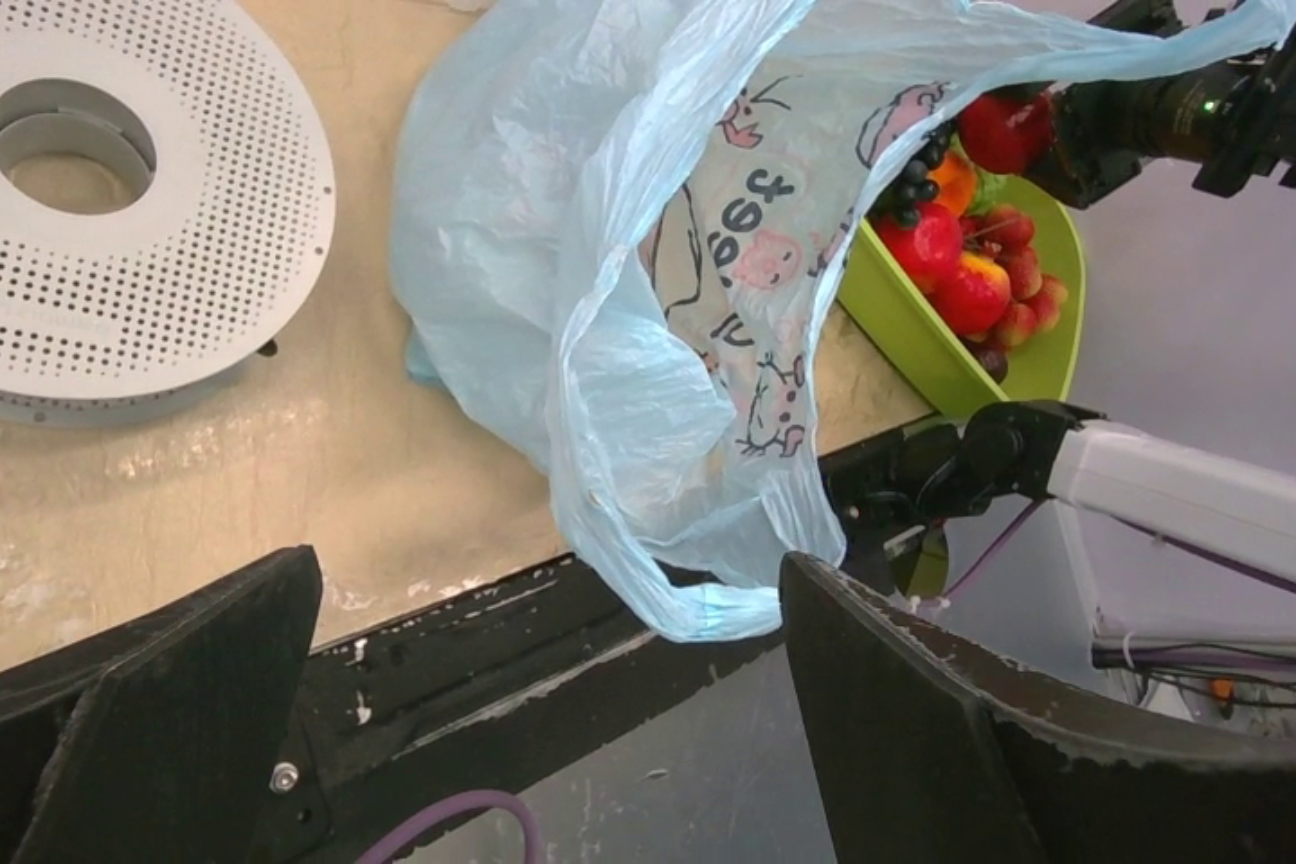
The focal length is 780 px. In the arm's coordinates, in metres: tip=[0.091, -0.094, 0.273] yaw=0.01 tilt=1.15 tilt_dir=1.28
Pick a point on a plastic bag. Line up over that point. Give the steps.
Plastic bag: pixel (594, 103)
Where the gripper would land: (261, 591)
Error right in the picture ≈ 0.086 m
Error up in the picture ≈ 0.201 m
Picture right, in the arm's axes = (cos(yaw), sin(yaw)) = (cos(0.01), sin(0.01)) = (1.000, 0.010)
Picture up, in the arm's axes = (-sin(yaw), cos(yaw)) = (-0.010, 1.000)
Move = error right · picture right + error up · picture up = 0.086 · (1.000, 0.010) + 0.201 · (-0.010, 1.000) = (0.084, 0.202) m
Target = tip + move = (0.091, -0.094) + (0.084, 0.202) = (0.175, 0.108) m
Distance to move = √(0.084² + 0.202²) = 0.219 m
Lined up before moving (within 0.02 m)? 0.219 ≥ 0.02, so no
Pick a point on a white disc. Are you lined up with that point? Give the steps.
White disc: pixel (90, 305)
Where the gripper would land: (261, 591)
Error right in the picture ≈ -0.083 m
Error up in the picture ≈ 0.103 m
Picture right, in the arm's axes = (cos(yaw), sin(yaw)) = (cos(0.01), sin(0.01)) = (1.000, 0.010)
Picture up, in the arm's axes = (-sin(yaw), cos(yaw)) = (-0.010, 1.000)
Move = error right · picture right + error up · picture up = -0.083 · (1.000, 0.010) + 0.103 · (-0.010, 1.000) = (-0.084, 0.102) m
Target = tip + move = (0.091, -0.094) + (-0.084, 0.102) = (0.007, 0.008) m
Distance to move = √((-0.084)² + 0.102²) = 0.132 m
Lined up (within 0.02 m)? 0.132 ≥ 0.02, so no
